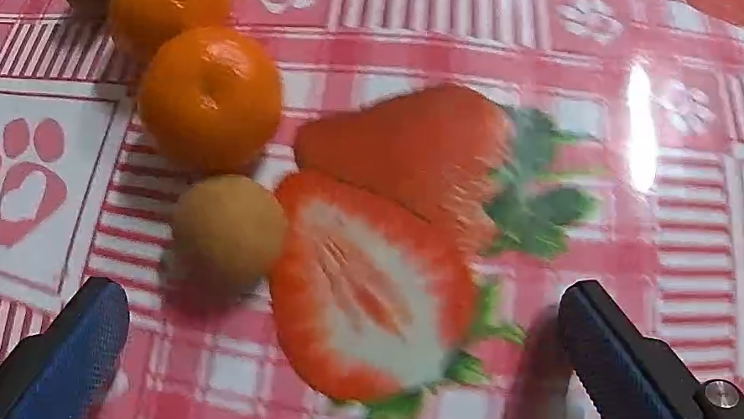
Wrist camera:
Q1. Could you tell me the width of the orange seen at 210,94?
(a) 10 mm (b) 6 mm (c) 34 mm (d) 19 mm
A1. c

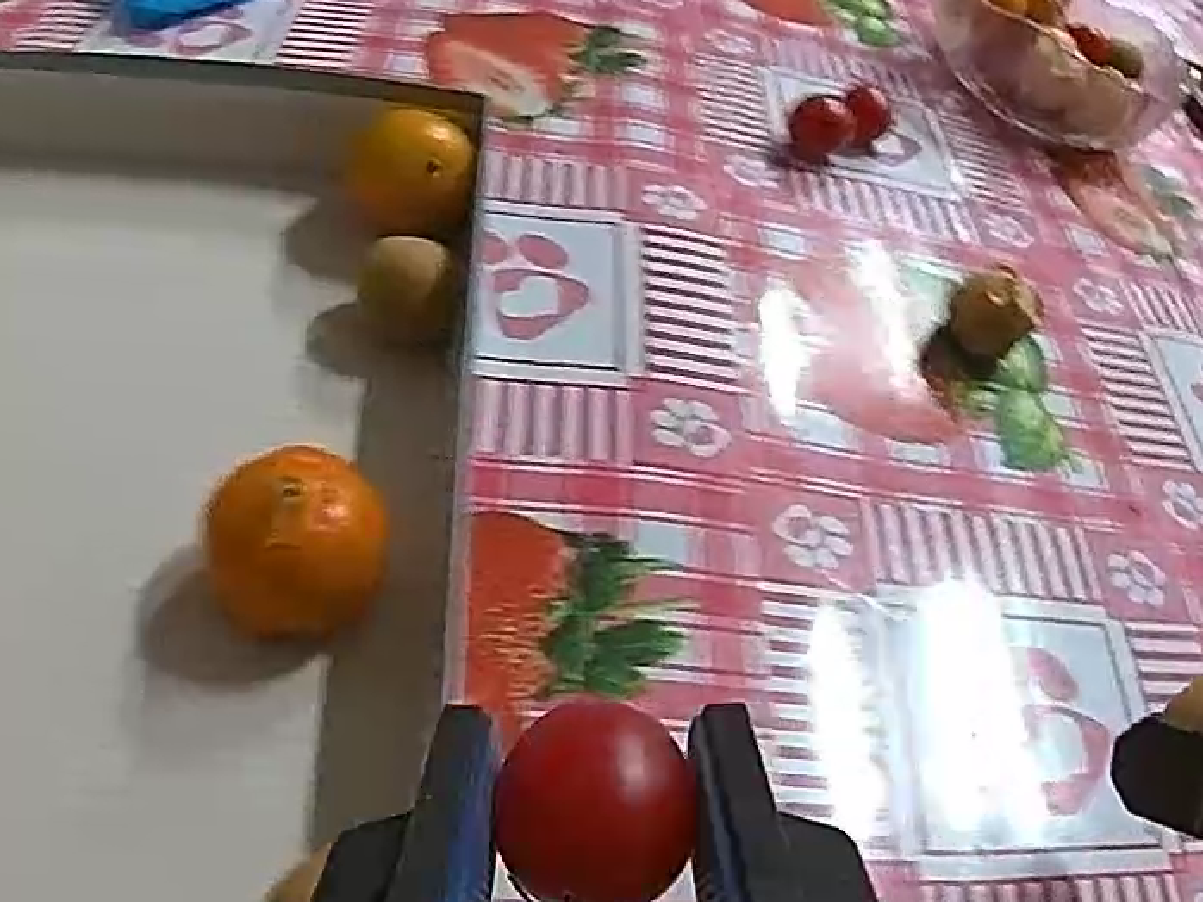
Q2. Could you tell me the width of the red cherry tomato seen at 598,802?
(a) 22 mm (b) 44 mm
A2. a

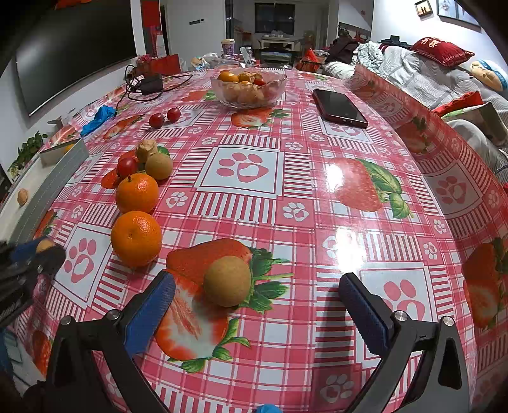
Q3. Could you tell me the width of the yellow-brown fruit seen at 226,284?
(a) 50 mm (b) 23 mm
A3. b

